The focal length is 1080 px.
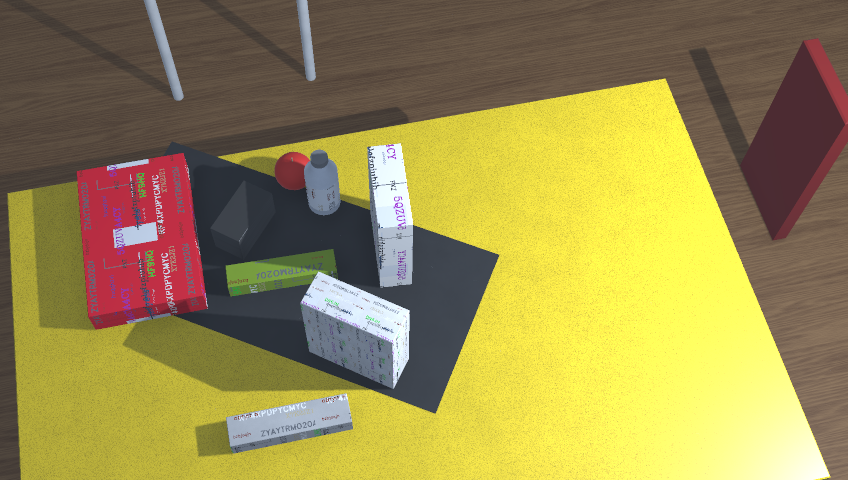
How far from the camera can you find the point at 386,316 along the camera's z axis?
1630mm

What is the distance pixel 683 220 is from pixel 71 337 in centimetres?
108.9

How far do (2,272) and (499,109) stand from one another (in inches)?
57.97

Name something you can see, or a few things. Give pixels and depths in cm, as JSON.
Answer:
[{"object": "box", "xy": [279, 272], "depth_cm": 183.6}]

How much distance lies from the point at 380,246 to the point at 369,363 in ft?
0.62

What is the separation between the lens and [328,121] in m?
3.03

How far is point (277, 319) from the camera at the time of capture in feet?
6.01

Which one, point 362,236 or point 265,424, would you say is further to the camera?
point 362,236

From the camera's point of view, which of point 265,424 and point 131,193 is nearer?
point 265,424

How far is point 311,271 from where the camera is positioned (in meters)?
1.84

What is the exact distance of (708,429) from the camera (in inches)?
69.03

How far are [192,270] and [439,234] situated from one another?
435mm

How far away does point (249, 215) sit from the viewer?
1855 millimetres

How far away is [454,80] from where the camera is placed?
10.206 ft

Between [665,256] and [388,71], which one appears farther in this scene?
[388,71]

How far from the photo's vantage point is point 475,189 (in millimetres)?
1968

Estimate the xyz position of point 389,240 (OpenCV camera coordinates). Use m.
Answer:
(-0.055, 0.001, 1.722)

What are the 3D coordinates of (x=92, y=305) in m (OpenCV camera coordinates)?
(-0.549, 0.108, 1.781)
